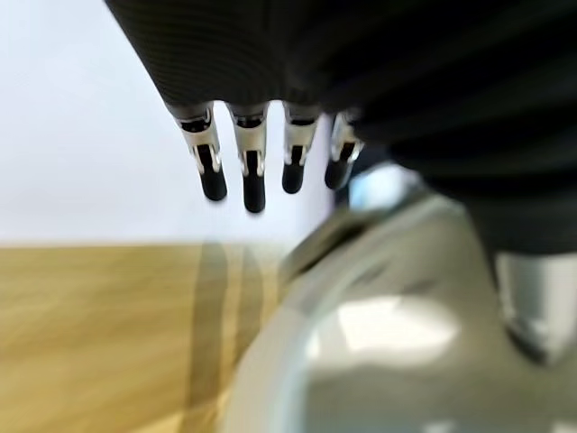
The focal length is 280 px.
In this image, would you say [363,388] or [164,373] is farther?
[363,388]

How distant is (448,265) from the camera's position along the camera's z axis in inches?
5.02

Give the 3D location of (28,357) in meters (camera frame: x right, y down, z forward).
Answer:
(-0.081, 0.038, 0.084)

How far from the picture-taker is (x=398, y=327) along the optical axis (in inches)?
5.36

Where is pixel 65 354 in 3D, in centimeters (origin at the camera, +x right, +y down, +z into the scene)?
(-7.5, 3.9, 9.1)

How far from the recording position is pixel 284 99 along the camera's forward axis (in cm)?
6.6

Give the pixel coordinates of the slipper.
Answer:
(379, 343)

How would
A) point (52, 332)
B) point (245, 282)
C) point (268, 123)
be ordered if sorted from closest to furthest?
point (52, 332) → point (245, 282) → point (268, 123)

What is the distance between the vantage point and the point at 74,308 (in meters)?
0.12

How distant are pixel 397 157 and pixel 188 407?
11.5 cm

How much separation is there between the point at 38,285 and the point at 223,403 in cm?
8.9

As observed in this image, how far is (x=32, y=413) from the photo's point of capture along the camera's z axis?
0.08 meters

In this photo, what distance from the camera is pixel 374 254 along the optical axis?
0.500 feet

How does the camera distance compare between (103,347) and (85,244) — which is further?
(85,244)

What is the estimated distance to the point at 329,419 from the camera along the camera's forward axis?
122mm

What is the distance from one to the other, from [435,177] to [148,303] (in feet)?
0.39

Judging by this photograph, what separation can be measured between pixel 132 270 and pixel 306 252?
8.8 cm

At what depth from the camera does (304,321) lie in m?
0.13
